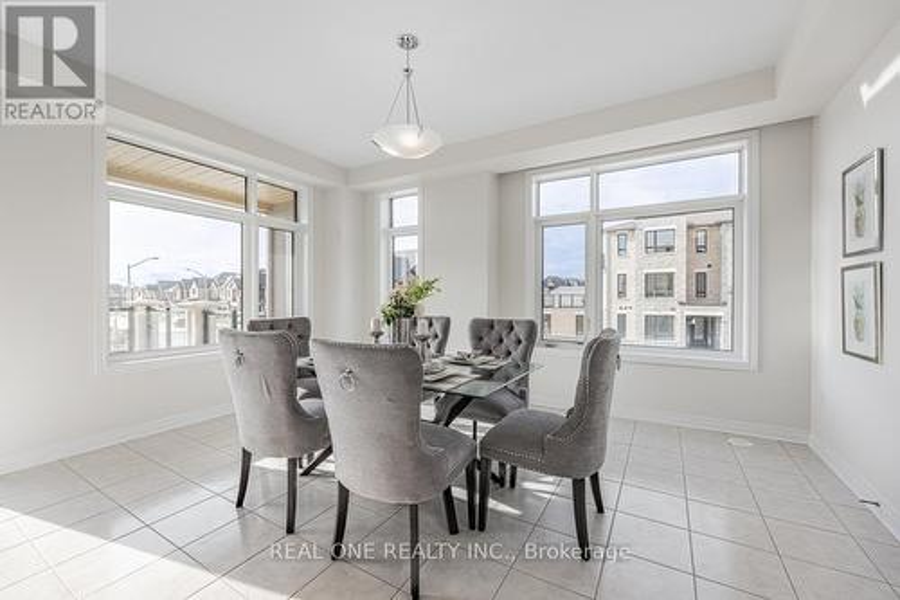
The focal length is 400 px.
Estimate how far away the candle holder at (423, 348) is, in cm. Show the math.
Edges: (423, 333), (423, 363)
Real size ≈ 20.0 cm
Apparent size = 363 − 333 = 30 px
Distance = focal length × real size / apparent size = 400 × 20.0 / 30 = 266.7 cm
